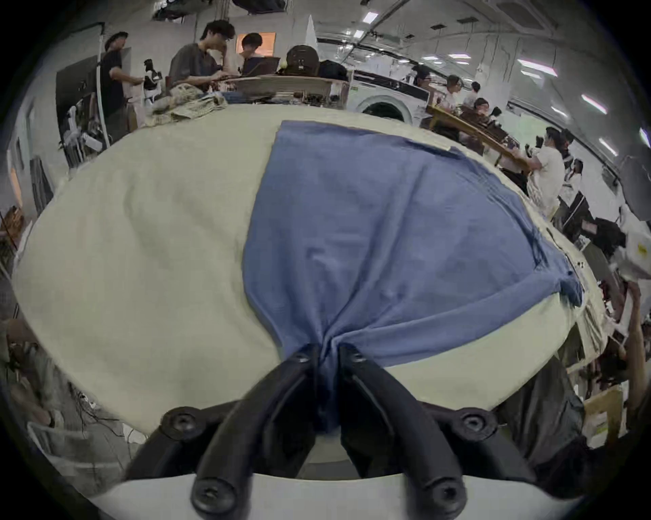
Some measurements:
| measured depth of the spot at pixel x=231, y=125 | 13.8 inches. |
| distance the spot at pixel x=231, y=125 to the spot at pixel x=430, y=140 | 28.0 inches. |
| direct distance the spot at pixel x=395, y=115–the spot at pixel x=459, y=121 | 21.1 inches. |
